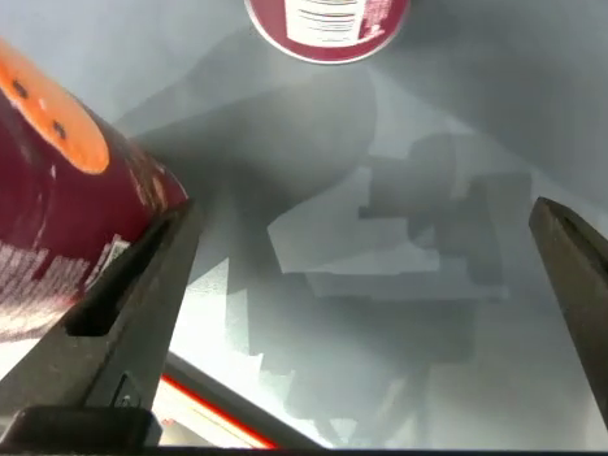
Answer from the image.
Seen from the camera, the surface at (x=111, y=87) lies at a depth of 179 millimetres.
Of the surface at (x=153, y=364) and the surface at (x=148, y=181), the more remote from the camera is the surface at (x=148, y=181).
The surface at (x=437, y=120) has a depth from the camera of 174 millimetres.
